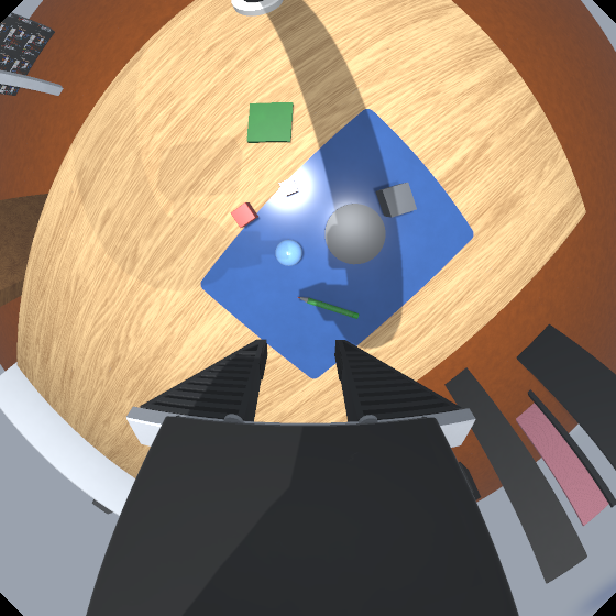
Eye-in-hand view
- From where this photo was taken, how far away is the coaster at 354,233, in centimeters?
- 38.5 centimeters.
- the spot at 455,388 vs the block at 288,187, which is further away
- The spot at 455,388.
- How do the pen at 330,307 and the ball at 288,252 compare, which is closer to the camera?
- The ball.
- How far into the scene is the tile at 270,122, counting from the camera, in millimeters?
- 316 millimeters.
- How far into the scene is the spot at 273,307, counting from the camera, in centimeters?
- 43.7 centimeters.
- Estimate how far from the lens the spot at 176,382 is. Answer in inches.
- 20.0 inches.
